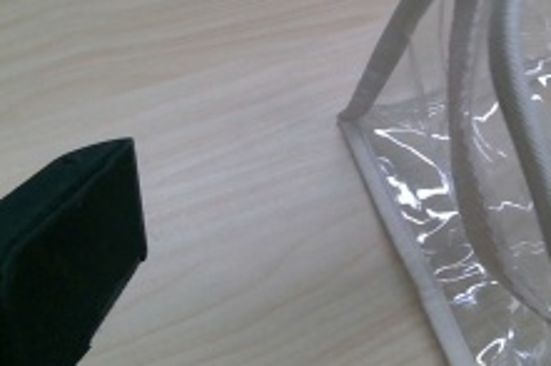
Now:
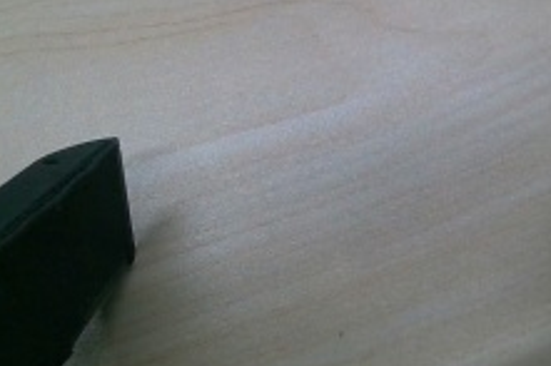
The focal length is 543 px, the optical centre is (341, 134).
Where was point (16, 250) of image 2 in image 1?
on the gripper
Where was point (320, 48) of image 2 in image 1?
out of view
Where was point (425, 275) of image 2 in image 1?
out of view
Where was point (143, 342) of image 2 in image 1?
out of view
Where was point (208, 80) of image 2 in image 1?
out of view
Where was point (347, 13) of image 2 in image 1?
out of view
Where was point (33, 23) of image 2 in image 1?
out of view
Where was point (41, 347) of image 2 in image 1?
on the gripper
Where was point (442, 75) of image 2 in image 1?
out of view
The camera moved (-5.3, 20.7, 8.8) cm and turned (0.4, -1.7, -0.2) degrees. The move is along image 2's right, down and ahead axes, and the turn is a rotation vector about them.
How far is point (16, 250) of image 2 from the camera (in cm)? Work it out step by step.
Match in image 1: it moves with the camera, so can't triangulate
Depth: about 6.3 cm
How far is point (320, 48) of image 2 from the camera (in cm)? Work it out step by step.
Match in image 1: out of view, so can't triangulate
Depth: about 12.0 cm
